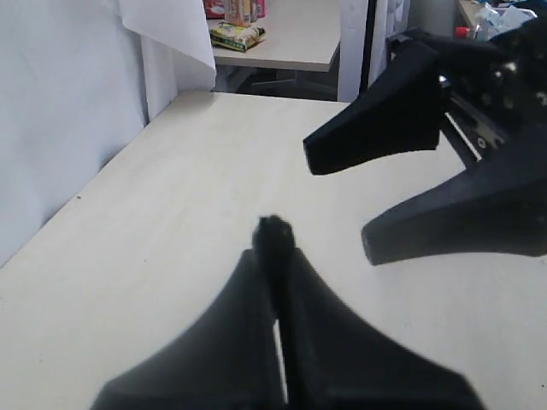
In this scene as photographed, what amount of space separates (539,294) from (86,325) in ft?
1.569

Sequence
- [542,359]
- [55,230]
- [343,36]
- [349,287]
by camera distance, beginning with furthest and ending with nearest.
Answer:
[343,36], [55,230], [349,287], [542,359]

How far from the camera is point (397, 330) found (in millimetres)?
421

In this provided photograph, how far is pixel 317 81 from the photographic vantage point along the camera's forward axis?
2.128 m

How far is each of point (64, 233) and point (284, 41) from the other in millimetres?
1032

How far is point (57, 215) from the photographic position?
1.945 feet

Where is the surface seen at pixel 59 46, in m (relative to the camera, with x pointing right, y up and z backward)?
(-0.285, 0.187, -0.570)

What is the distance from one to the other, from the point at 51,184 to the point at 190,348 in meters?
0.590

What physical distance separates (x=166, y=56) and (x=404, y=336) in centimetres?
69.6

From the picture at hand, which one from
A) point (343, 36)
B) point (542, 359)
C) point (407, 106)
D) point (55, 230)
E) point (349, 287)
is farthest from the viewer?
point (343, 36)

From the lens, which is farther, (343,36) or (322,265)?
(343,36)

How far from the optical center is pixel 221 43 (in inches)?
53.02

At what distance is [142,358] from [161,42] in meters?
0.565

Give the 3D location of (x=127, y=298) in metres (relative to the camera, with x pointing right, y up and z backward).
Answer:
(-0.158, -0.124, -0.465)

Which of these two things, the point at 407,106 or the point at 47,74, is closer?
the point at 407,106

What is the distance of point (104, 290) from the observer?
0.475m

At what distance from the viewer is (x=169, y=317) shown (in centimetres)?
44.3

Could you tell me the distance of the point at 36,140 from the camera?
544 millimetres

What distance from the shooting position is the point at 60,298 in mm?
469

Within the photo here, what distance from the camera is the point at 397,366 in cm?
6.3

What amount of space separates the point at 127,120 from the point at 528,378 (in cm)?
69.1

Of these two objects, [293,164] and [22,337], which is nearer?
[22,337]

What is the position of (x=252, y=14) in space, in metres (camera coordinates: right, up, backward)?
(-0.068, 0.605, -1.488)
